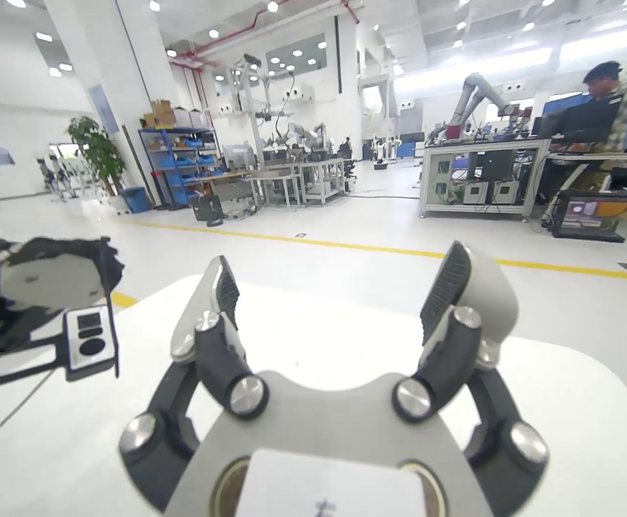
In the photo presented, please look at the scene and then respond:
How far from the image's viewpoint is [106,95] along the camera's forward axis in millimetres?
3465

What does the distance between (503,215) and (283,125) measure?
3.999 m

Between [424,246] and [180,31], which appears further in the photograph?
[180,31]

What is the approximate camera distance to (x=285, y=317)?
50.7 centimetres

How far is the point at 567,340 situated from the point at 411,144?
5.912 m

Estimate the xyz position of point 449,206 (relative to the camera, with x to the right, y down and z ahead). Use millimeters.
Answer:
(1533, -464, 2851)

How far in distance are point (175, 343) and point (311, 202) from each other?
169.01 inches

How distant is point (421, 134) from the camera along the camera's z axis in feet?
18.796

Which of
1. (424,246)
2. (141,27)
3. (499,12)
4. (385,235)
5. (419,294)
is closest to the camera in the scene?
(419,294)

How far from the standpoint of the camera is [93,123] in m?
3.847

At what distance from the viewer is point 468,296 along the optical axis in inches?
3.07

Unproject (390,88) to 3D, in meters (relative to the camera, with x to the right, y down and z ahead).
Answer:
(1.521, -4.037, 5.746)

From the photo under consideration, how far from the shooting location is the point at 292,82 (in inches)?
229.35

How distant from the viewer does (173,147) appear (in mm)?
3996

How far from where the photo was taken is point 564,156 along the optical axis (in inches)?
85.90

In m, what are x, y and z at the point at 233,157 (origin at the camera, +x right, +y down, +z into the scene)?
(-1.759, -1.498, 3.859)

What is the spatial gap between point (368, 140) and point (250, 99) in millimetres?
3531

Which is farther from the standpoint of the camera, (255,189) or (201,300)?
(255,189)

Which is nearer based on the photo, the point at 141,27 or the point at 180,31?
the point at 141,27

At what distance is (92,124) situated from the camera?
3841mm

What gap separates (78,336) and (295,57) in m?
7.429

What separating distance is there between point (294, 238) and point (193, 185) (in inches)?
112.90

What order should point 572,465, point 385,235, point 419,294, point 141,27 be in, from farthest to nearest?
point 141,27, point 385,235, point 419,294, point 572,465
